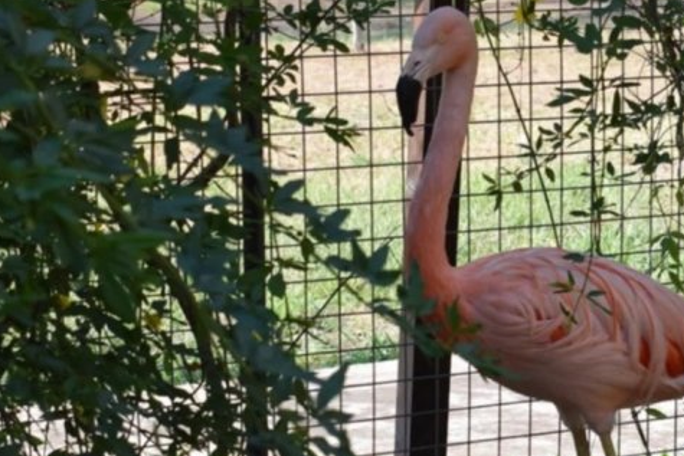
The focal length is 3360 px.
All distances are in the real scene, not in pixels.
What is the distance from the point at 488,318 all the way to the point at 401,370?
109 cm

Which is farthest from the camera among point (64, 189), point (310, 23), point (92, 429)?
point (310, 23)

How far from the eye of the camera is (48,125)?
2.27 meters

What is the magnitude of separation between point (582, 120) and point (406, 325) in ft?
8.93

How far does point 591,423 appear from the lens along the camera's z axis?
634 centimetres

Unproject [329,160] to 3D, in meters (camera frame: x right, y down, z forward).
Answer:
(-0.06, -0.29, 14.37)

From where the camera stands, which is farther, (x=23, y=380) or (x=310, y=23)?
(x=310, y=23)

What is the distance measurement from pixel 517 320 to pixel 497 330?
44mm

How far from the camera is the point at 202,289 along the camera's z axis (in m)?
2.28

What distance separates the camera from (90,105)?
342 cm

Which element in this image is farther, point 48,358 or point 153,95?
point 153,95

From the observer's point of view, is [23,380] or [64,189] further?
[23,380]

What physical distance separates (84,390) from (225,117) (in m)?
2.19

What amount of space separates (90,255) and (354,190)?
1154 cm

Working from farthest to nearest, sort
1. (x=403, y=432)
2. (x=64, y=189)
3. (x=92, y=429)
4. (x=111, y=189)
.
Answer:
(x=403, y=432) → (x=92, y=429) → (x=111, y=189) → (x=64, y=189)

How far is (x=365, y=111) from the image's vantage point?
54.2 feet

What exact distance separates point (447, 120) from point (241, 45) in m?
1.15

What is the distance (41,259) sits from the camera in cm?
356

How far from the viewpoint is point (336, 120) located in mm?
5196

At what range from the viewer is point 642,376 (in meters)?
6.23

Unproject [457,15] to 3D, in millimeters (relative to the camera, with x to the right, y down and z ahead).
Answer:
(210, -388, 6105)

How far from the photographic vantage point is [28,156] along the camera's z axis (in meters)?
2.67

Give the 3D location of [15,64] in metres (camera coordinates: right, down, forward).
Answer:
(-0.20, -0.10, 2.10)
